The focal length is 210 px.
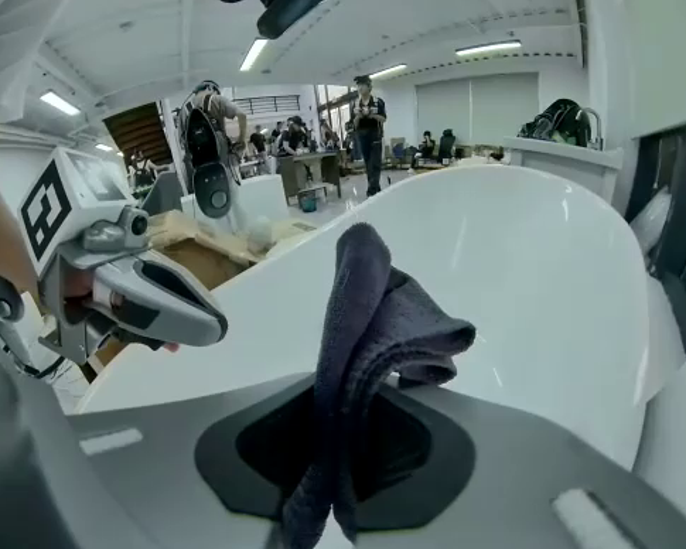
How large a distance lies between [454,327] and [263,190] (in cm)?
247.0

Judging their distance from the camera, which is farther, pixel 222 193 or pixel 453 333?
pixel 222 193

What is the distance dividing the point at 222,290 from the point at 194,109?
65.58 inches

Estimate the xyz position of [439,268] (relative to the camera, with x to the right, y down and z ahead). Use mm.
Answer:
(350, -22, 737)

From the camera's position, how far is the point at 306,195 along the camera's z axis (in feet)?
9.752

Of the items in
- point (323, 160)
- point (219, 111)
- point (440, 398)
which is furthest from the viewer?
point (323, 160)

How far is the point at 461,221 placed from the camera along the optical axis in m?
0.686

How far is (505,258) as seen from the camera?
596 mm

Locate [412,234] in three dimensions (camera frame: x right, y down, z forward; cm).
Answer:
(23.8, -13.8, 70.7)

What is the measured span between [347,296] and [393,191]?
2.193 feet

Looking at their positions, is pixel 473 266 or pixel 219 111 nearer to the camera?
pixel 473 266

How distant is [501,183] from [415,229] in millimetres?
352

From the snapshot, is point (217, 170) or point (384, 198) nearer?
point (384, 198)

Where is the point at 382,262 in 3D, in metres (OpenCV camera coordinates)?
(0.017, -0.005, 0.093)

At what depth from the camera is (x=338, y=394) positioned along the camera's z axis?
0.268ft

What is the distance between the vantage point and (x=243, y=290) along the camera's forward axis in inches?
17.43

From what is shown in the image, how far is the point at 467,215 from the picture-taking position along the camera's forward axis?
0.674 meters

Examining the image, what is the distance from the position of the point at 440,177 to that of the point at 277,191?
2.054 meters

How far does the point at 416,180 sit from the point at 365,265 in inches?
28.70

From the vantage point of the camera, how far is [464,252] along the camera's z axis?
27.25 inches

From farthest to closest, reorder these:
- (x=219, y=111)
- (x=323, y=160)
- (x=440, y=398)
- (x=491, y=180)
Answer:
(x=323, y=160), (x=219, y=111), (x=491, y=180), (x=440, y=398)

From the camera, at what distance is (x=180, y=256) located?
0.381 metres

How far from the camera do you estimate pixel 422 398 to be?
73 mm
